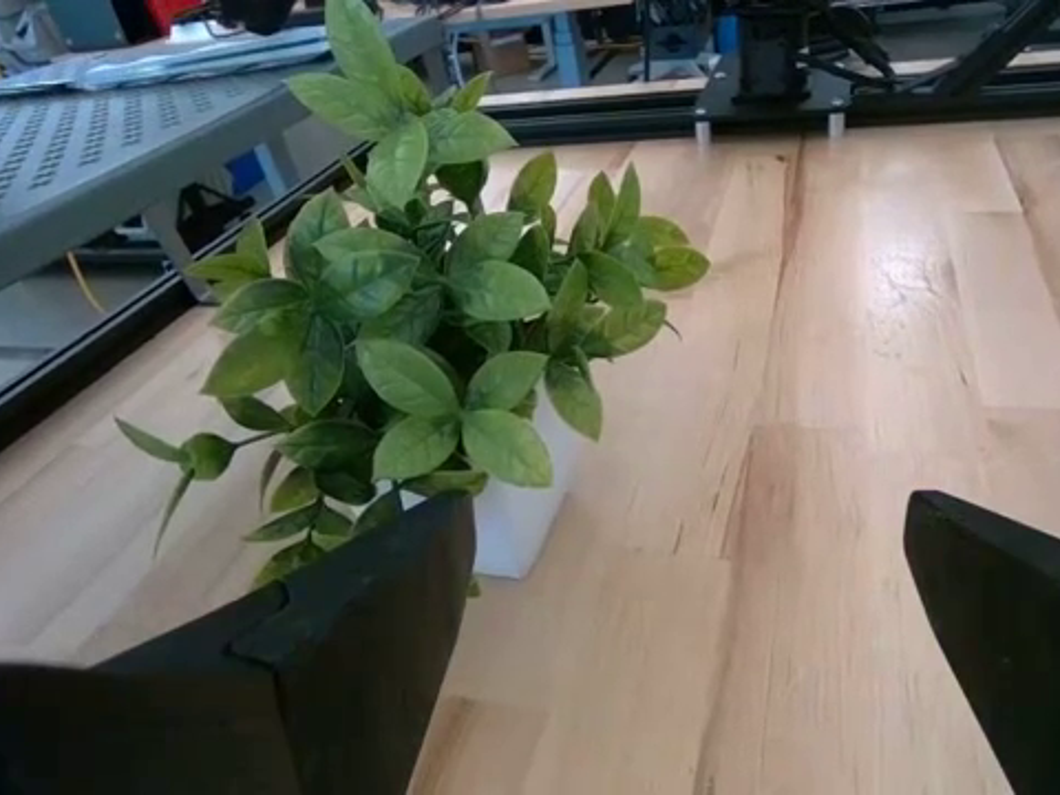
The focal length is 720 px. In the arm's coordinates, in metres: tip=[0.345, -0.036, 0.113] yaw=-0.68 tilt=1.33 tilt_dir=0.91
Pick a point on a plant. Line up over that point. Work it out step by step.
Plant: pixel (416, 352)
Going straight down, the gripper lands: below the picture
Gap right in the picture ≈ -0.061 m
Gap up in the picture ≈ 0.068 m
Picture right, in the arm's axes = (cos(yaw), sin(yaw)) = (cos(-0.68), sin(-0.68)) = (0.778, -0.629)
Picture up, in the arm's axes = (-sin(yaw), cos(yaw)) = (0.629, 0.778)
Move = gap right * picture right + gap up * picture up = -0.061 * (0.778, -0.629) + 0.068 * (0.629, 0.778) = (-0.005, 0.091) m
New position = tip + move = (0.345, -0.036) + (-0.005, 0.091) = (0.340, 0.055) m
Distance to move = sqrt((-0.005)^2 + 0.091^2) = 0.091 m
Lined up before the move (within 0.02 m)? 0.091 >= 0.02, so no
